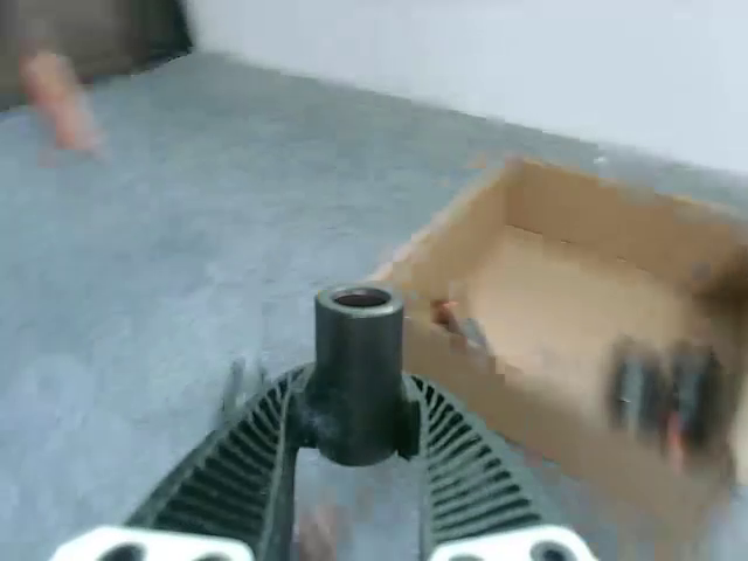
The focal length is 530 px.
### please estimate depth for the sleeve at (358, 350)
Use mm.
103

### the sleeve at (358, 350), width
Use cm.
1.8

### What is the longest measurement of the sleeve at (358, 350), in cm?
3.8

